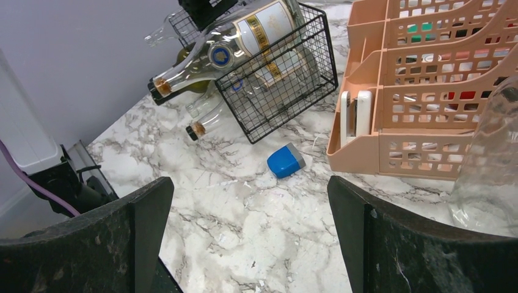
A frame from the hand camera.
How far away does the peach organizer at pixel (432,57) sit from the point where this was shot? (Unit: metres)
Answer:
Roughly 0.386 m from the viewpoint.
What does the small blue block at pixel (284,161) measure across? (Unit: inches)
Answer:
Around 2.0 in, I'd say.
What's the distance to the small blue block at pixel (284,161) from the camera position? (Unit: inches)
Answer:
Depth: 16.3 in.
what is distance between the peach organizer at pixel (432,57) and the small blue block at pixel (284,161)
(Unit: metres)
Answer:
Around 0.267 m.
